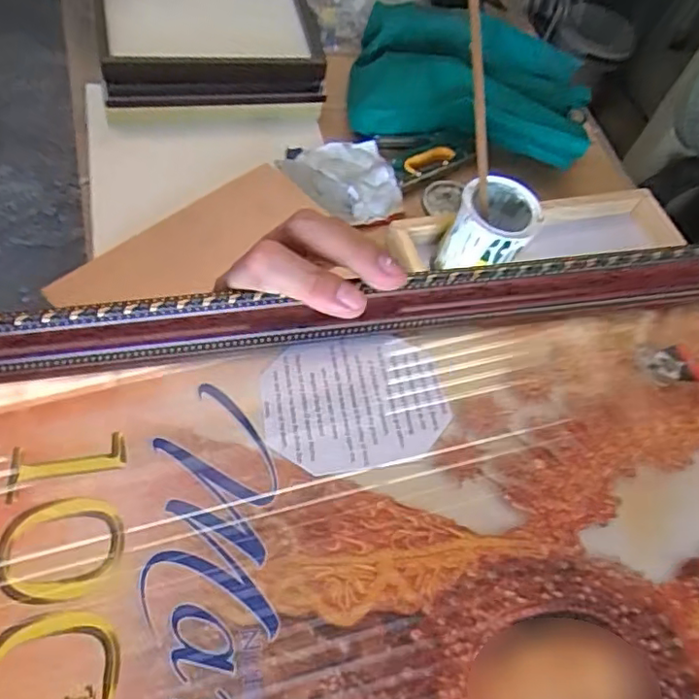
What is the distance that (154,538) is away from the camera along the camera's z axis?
0.215 m

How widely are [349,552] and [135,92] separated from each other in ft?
2.816

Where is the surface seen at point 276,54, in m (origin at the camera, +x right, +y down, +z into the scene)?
(-0.114, -0.454, 0.940)

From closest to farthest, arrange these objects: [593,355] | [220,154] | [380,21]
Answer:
[593,355] → [220,154] → [380,21]

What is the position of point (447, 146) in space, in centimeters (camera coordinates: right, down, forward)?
(15.5, -32.3, 96.6)

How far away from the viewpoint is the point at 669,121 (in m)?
1.435

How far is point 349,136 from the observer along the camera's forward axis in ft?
3.135

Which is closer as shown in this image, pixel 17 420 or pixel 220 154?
pixel 17 420

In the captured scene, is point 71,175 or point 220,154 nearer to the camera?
point 220,154

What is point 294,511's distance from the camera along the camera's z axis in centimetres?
22.2

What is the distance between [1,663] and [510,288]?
24.7 cm

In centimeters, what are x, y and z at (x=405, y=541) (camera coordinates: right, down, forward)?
(2.1, 7.1, 21.7)

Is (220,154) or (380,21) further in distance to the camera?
(380,21)

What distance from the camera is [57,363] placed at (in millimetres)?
252

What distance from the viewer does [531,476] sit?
235 millimetres

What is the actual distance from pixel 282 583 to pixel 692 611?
14.5 cm

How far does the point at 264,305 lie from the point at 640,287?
180mm

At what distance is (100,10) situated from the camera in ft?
3.100

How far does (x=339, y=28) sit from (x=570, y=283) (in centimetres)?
100.4

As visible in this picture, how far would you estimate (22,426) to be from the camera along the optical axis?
23.9 centimetres

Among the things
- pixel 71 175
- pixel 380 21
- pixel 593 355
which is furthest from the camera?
pixel 71 175

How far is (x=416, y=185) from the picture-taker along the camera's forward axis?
37.06 inches

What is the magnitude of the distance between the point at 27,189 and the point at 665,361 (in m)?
2.015
